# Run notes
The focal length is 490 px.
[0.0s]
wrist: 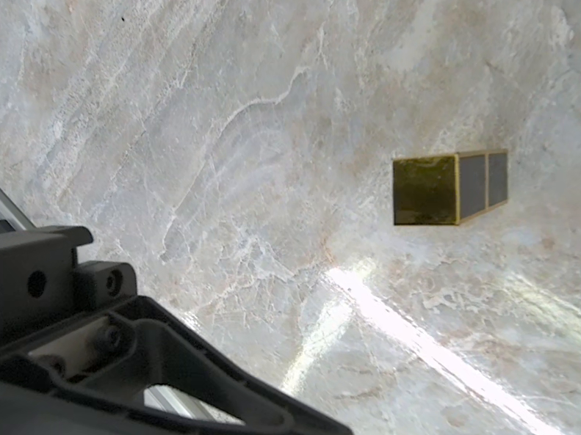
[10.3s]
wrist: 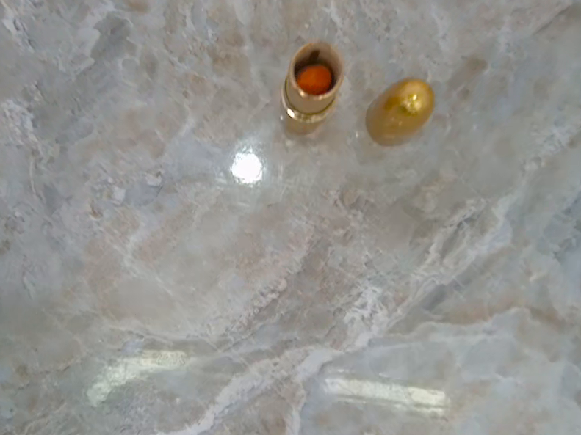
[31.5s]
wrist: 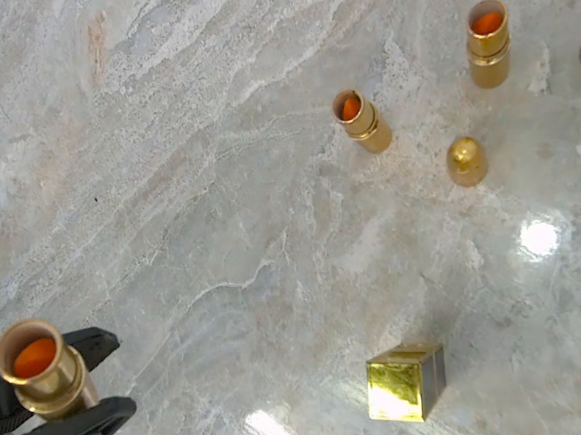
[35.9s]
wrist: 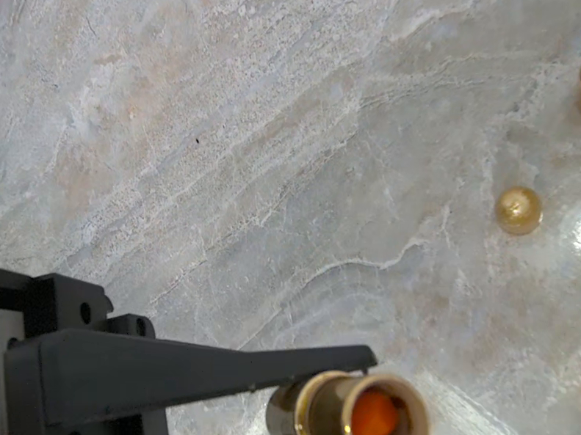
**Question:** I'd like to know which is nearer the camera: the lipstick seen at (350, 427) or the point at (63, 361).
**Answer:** the lipstick seen at (350, 427)

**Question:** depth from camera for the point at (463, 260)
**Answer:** 25.4 cm

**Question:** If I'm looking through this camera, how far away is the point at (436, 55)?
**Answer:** 27.0 cm

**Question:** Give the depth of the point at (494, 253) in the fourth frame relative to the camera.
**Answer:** 24.8 cm

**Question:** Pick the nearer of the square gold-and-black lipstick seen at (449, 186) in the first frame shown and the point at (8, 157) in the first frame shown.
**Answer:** the square gold-and-black lipstick seen at (449, 186) in the first frame shown

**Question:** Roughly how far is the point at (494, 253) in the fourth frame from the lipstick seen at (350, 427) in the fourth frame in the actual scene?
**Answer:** 18.4 cm

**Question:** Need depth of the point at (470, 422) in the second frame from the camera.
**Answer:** 21.5 cm

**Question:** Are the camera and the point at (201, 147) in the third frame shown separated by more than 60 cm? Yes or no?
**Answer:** no

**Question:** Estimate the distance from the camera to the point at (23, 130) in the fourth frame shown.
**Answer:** 41.3 cm

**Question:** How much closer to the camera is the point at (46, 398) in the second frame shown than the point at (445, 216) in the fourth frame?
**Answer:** 5.5 cm

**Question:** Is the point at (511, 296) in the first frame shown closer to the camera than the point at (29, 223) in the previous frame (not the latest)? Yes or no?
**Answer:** yes

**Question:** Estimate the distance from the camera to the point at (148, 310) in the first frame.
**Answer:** 14.7 cm

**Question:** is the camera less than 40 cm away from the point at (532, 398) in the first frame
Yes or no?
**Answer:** yes

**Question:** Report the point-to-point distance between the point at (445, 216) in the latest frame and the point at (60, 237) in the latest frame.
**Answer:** 29.3 cm

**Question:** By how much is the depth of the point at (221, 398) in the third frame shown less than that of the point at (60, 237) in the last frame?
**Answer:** 6.7 cm

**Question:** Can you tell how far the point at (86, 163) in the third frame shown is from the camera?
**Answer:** 39.0 cm

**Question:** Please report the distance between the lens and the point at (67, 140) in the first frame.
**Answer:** 41.0 cm

